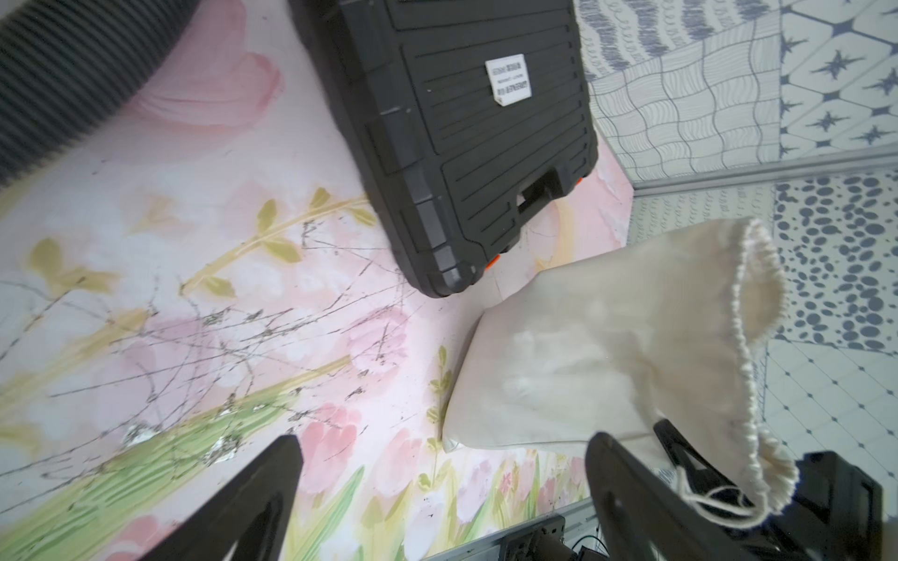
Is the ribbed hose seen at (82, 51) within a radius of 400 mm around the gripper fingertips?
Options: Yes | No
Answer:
Yes
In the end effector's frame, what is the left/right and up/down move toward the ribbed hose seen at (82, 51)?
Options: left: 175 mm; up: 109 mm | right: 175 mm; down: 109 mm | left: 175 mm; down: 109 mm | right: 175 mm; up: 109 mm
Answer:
left: 175 mm; up: 109 mm
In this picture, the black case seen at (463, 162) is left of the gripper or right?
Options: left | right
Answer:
right
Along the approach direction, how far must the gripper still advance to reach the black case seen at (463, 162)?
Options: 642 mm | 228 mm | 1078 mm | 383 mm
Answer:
228 mm
